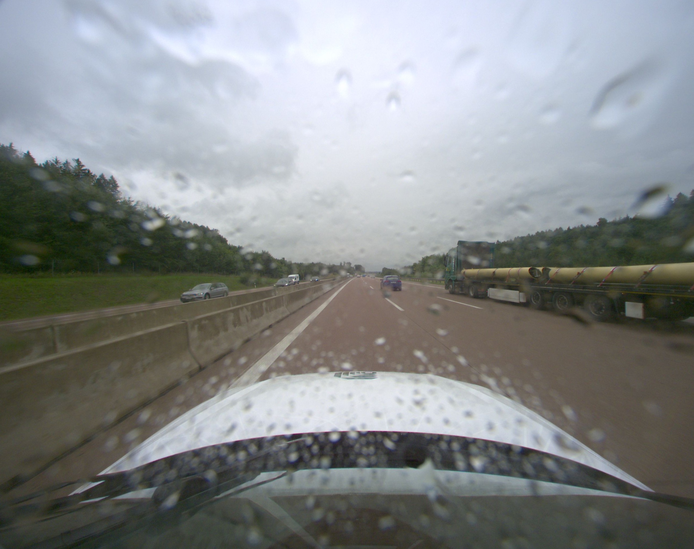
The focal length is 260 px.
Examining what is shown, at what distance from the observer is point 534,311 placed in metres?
10.2

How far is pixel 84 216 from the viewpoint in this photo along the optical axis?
1287 inches

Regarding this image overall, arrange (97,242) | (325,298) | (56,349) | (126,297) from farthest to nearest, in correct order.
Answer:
(97,242)
(126,297)
(325,298)
(56,349)

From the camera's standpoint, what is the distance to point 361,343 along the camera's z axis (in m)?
5.87

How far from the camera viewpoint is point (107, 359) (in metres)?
2.86

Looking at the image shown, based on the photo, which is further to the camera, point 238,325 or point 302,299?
point 302,299

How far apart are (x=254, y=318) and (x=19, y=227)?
123 feet

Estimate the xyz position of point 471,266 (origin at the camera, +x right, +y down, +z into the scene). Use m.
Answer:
(8.02, -0.43, 17.37)

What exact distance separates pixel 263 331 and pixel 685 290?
33.0 feet

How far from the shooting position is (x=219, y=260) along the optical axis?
222ft

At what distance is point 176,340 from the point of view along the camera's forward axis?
13.1 ft

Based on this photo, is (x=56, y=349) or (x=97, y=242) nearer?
(x=56, y=349)

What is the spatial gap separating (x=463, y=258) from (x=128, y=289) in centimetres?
3668

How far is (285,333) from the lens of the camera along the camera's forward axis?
696 cm

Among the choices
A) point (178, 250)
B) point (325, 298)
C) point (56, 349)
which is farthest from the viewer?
point (178, 250)

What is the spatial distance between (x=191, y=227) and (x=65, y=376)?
74.6m

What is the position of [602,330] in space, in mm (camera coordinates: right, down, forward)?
(6553, 1477, 6778)

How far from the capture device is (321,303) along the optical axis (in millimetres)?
14323

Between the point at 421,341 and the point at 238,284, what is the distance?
2346 inches

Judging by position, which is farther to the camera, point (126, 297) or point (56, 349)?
point (126, 297)

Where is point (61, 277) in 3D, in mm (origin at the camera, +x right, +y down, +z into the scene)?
(-31209, 518, 27949)

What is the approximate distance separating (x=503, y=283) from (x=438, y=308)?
412 cm

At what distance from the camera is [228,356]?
5017 mm
